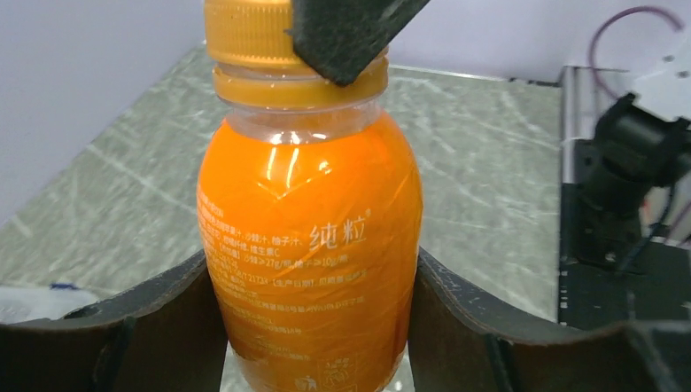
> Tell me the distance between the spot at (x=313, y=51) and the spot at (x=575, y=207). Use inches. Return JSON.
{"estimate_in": 19}
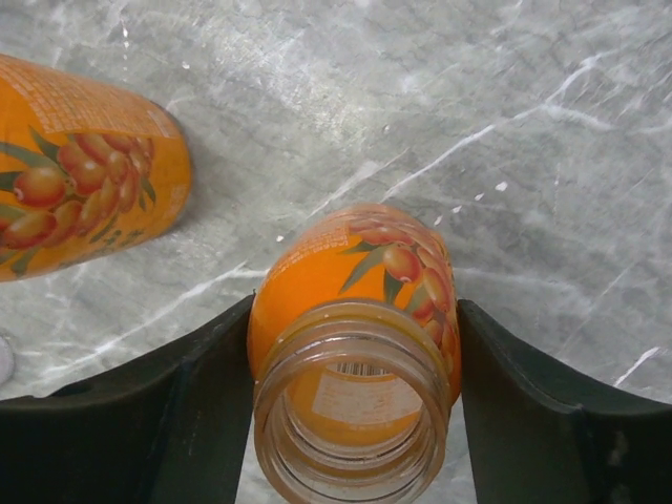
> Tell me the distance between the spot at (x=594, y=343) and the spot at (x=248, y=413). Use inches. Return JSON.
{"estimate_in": 6}
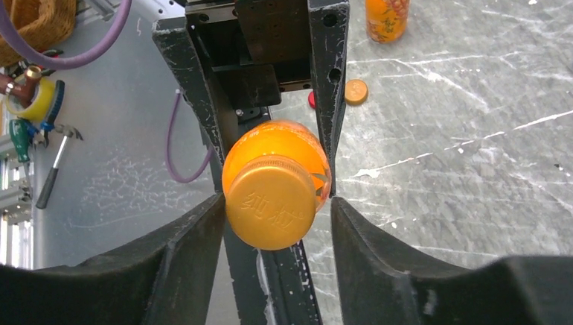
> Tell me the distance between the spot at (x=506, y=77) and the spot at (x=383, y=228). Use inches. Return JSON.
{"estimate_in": 11}
